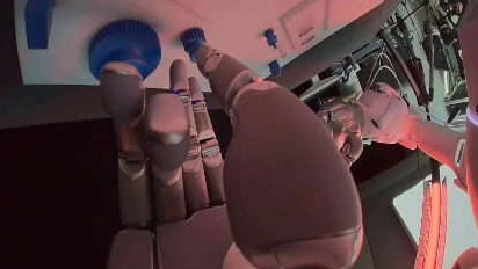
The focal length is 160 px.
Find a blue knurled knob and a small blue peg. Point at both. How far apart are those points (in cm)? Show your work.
Blue knurled knob: at (123, 46), depth ≈ 9.3 cm
Small blue peg: at (194, 41), depth ≈ 13.1 cm
Gap in the image plane ≈ 4.7 cm
Depth gap = 13.1 - 9.3 = 3.8 cm
Total distance = √(gap in the image plane² + depth gap²) = √(4.7² + 3.8²) = 6.0 cm
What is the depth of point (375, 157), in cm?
214.4
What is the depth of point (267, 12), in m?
0.155
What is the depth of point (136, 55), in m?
0.100
